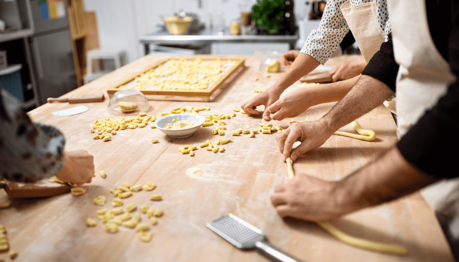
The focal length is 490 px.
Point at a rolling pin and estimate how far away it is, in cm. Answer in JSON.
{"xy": [79, 98], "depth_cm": 196.2}
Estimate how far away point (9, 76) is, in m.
3.161
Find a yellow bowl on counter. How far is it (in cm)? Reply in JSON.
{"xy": [178, 25], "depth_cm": 379.8}
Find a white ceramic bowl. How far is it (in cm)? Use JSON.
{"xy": [179, 118], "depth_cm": 166.5}
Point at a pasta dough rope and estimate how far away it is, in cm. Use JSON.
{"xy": [351, 238], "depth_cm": 109.0}
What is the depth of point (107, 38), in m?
4.717
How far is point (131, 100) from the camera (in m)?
1.851
